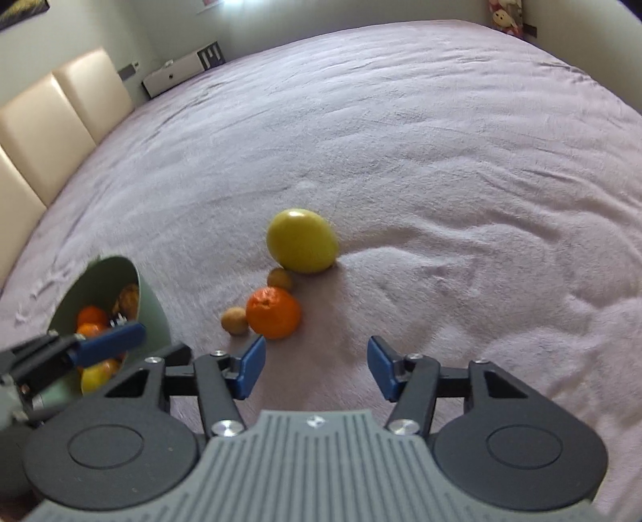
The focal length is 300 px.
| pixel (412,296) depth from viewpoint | 9.4 inches. |
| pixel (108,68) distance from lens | 43.2 inches. |
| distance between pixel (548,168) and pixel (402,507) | 15.6 inches. |
